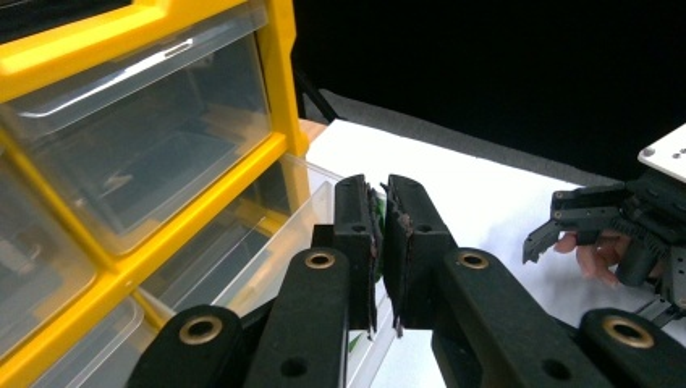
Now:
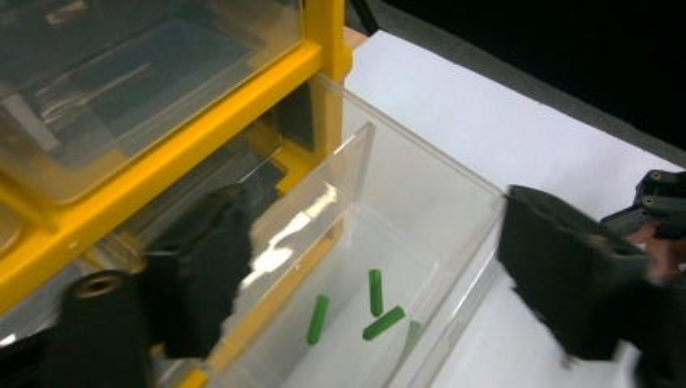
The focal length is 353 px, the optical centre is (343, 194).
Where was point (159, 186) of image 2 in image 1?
[181, 241]
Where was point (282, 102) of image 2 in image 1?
[261, 180]
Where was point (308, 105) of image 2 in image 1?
[282, 182]
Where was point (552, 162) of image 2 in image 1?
[496, 202]
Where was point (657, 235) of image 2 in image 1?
[578, 242]
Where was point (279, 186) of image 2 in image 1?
[266, 248]
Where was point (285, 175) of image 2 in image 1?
[270, 238]
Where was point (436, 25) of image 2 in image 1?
[389, 108]
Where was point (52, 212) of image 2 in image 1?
[115, 260]
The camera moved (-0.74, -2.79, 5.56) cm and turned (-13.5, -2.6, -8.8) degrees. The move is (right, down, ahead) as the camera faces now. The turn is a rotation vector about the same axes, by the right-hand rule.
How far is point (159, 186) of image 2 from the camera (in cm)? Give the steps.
Same point in image 1: (181, 241)
Lens distortion: small
With the camera's turn undone = (181, 241) rotated by (13.5, 2.6, 8.8) degrees = (200, 134)
Parallax in y = 134 - 186 = -52 px
Pixels from centre = 134 - 194 = -60 px
Depth = (focal length * move down - pixels from centre * move ahead) / parallax = (353 * (-2.79) - (-60) * 5.56) / (-52) = (-984.87 - (-333.6)) / (-52) = -651.27 / (-52) = 12.5 cm
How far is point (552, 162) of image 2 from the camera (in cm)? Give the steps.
Same point in image 1: (496, 202)
Lens distortion: small
With the camera's turn undone = (496, 202) rotated by (13.5, 2.6, 8.8) degrees = (521, 143)
Parallax in x = 521 - 552 = -31 px
Pixels from centre = 521 - 343 = 178 px
Depth = (focal length * move right - pixels from centre * move ahead) / parallax = (353 * (-0.74) - 178 * 5.56) / (-31) = (-261.22 - 989.68) / (-31) = -1250.9 / (-31) = 40.4 cm
